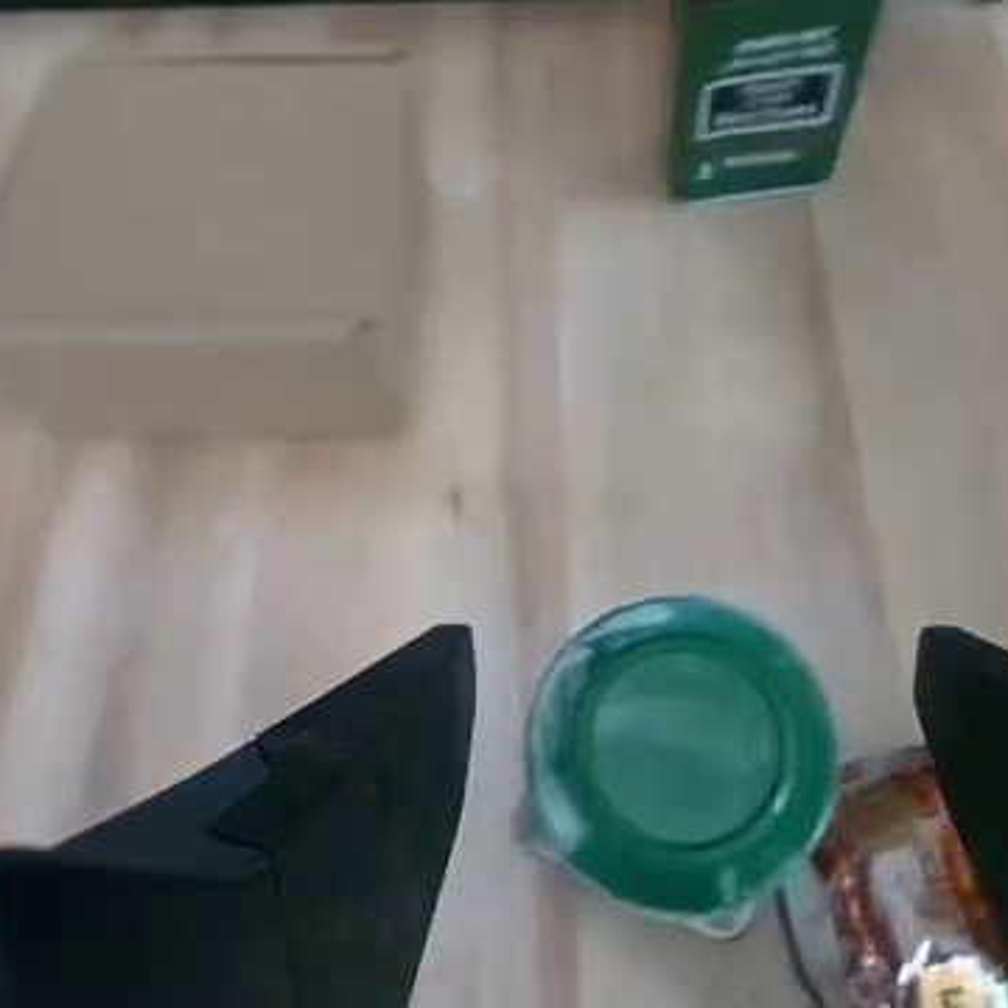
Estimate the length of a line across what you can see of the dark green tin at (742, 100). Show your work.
Physical size ~ 5.9 cm
Edges: (670, 100), (855, 100)
Apparent size = 855 - 670 = 185 px
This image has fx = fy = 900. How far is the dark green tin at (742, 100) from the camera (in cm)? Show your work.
Depth = focal length * physical size / apparent size = 900 * 5.9 / 185 = 28.7 cm
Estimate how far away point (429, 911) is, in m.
0.09
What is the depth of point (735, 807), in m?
0.12
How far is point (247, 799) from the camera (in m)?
0.06
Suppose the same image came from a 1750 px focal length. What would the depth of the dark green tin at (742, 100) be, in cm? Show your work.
Depth = focal length * physical size / apparent size = 1750 * 5.9 / 185 = 55.8 cm
